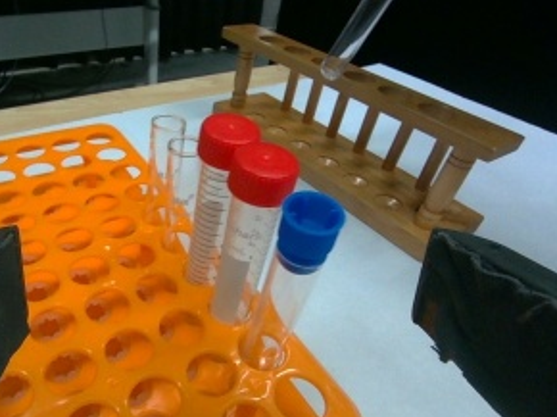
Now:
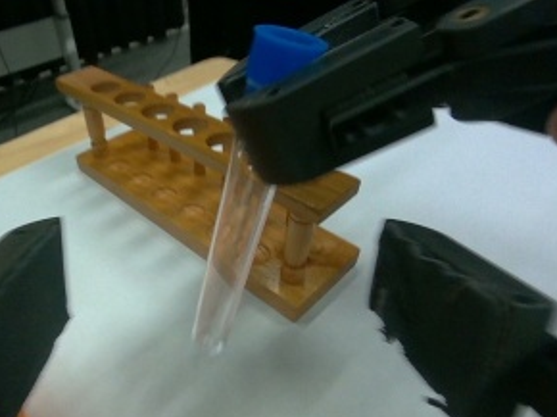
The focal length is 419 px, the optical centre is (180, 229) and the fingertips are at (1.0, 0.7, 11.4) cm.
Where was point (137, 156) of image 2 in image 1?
[270, 113]
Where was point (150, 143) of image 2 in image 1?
[282, 105]
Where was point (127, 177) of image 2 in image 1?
[264, 127]
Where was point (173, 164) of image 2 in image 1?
[305, 124]
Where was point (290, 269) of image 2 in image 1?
[429, 213]
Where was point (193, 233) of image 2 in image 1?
[329, 177]
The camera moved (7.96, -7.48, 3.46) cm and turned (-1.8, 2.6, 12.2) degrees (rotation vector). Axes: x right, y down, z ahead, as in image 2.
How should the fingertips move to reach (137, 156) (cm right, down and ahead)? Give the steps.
Match in image 1: (270, 113)
Lens distortion: small
Without the rotation = (270, 113) rotated by (1.8, -2.6, -12.2) degrees = (223, 85)
Parallax in x = 223 - 137 = 86 px
Pixels from centre = 223 - 180 = 43 px
Depth = (focal length * move right - pixels from centre * move ahead) / parallax = (419 * 7.96 - 43 * 3.46) / 86 = (3335.24 - 148.78) / 86 = 3186.46 / 86 = 37.1 cm
Right of the camera = (x - centre x) * depth / focal length = (137 - 180) * 37.1 / 419 = -3.8 cm
Down from the camera = (y - centre y) * depth / focal length = (156 - 229) * 37.1 / 419 = -6.5 cm
Offset = (right, down, depth) - fingertips = (-3.8, -6.5, 37.1) - (1.0, 0.7, 11.4) = (-4.8, -7.2, 25.7) cm
Would the fingertips close on that exact spot? no
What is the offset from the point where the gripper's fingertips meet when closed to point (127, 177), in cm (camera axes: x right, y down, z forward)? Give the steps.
Match in image 1: (264, 127)
Lens distortion: small
Without the rotation = (264, 127) rotated by (1.8, -2.6, -12.2) degrees = (220, 100)
Parallax in x = 220 - 127 = 93 px
Pixels from centre = 220 - 180 = 40 px
Depth = (focal length * move right - pixels from centre * move ahead) / parallax = (419 * 7.96 - 40 * 3.46) / 93 = (3335.24 - 138.4) / 93 = 3196.84 / 93 = 34.4 cm
Right of the camera = (x - centre x) * depth / focal length = (127 - 180) * 34.4 / 419 = -4.4 cm
Down from the camera = (y - centre y) * depth / focal length = (177 - 229) * 34.4 / 419 = -4.3 cm
Offset = (right, down, depth) - fingertips = (-4.4, -4.3, 34.4) - (1.0, 0.7, 11.4) = (-5.4, -5.0, 23.0) cm
Would the fingertips close on that exact spot? no
